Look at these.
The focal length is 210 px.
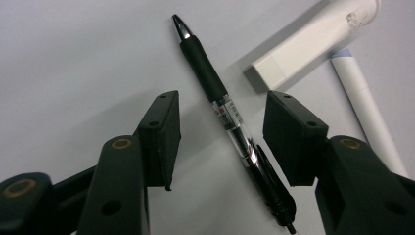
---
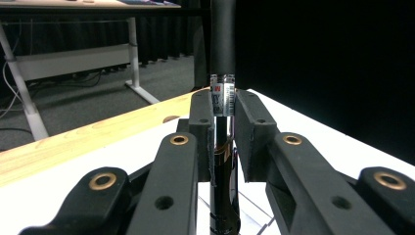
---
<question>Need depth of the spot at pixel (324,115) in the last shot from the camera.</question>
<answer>29.9 inches</answer>
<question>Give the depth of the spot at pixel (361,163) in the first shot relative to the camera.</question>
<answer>2.5 inches</answer>
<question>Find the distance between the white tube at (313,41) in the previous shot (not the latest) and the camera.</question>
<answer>4.7 inches</answer>
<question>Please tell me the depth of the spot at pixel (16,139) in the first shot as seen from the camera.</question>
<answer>4.2 inches</answer>
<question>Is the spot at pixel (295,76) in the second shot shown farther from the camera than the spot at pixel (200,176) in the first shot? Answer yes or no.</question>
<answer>yes</answer>
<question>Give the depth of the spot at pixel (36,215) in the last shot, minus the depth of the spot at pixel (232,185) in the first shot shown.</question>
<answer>4.3 inches</answer>
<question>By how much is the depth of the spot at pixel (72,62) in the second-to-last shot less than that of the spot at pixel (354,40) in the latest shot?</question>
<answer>20.1 inches</answer>
